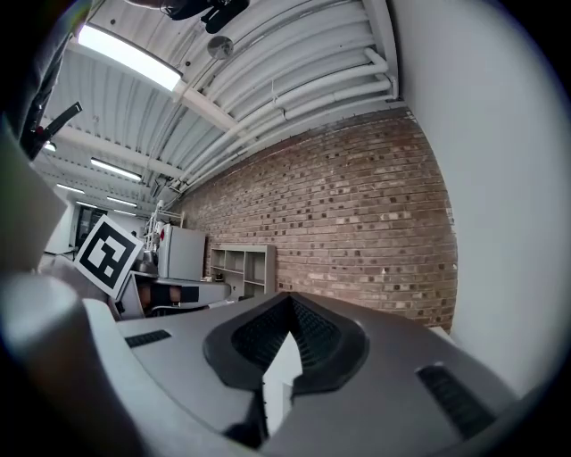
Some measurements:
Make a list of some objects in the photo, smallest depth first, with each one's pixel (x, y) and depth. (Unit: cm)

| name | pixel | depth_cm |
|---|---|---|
| gray shelf unit | [248, 270] | 116.9 |
| white refrigerator | [180, 252] | 139.8 |

